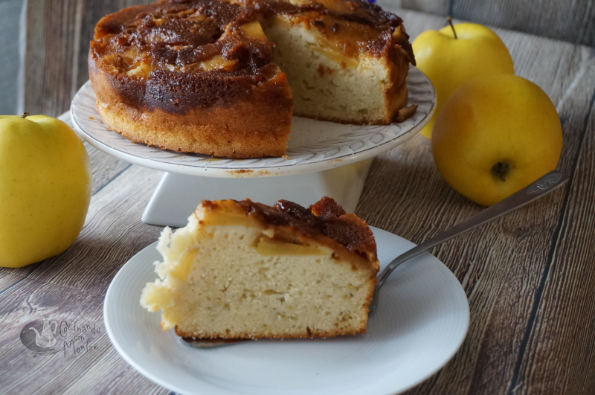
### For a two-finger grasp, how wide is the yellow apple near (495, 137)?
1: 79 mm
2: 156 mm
1

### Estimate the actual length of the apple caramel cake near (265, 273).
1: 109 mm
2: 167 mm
1

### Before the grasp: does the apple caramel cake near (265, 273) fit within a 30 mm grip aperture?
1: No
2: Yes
1

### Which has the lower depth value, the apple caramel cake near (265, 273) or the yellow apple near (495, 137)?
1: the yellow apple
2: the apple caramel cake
2

